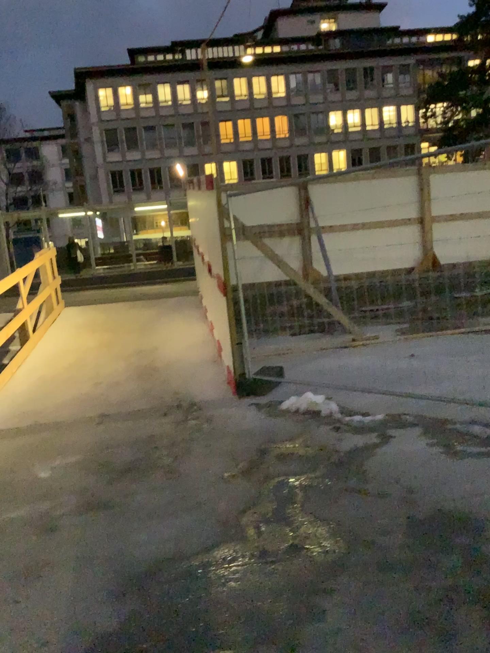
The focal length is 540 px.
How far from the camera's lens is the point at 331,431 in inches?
163

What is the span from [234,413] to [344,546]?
224 cm

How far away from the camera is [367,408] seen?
450cm

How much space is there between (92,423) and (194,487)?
1781mm

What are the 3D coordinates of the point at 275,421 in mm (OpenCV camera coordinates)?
(264, 845, 4492)

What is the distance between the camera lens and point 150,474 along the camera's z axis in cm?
367

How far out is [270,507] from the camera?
3055 millimetres

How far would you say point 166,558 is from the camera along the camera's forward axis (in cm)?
266

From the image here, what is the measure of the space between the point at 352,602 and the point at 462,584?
46cm

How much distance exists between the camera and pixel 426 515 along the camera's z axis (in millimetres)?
2785

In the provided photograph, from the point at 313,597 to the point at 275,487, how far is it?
106cm

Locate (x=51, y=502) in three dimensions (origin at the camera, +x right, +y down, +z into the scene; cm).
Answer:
(-121, 115, 338)

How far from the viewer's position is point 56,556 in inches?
109

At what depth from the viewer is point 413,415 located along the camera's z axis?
4227mm

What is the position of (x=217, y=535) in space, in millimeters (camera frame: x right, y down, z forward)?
(-140, 1129, 2818)

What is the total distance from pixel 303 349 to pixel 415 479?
1.96 metres

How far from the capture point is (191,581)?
96.7 inches
